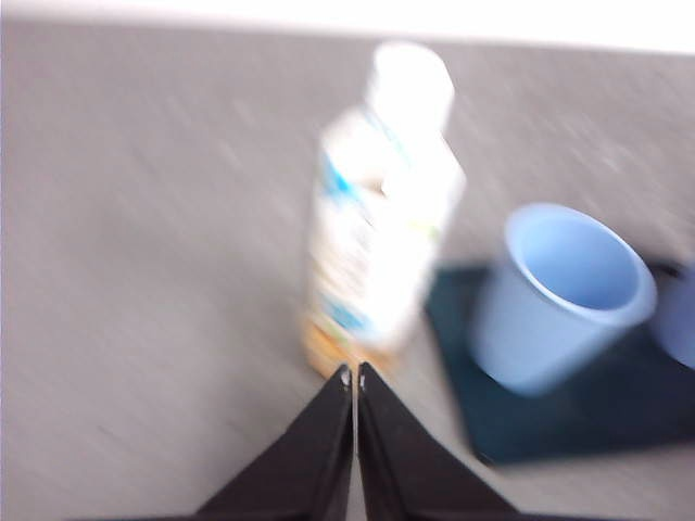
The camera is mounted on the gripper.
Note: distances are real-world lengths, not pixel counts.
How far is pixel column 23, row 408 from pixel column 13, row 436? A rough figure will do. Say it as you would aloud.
Seventeen millimetres
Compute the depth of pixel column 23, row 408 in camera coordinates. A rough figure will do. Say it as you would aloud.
Two hundred ninety-two millimetres
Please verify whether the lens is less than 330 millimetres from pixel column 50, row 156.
Nope
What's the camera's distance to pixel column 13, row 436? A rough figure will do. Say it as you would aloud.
Two hundred eighty-one millimetres
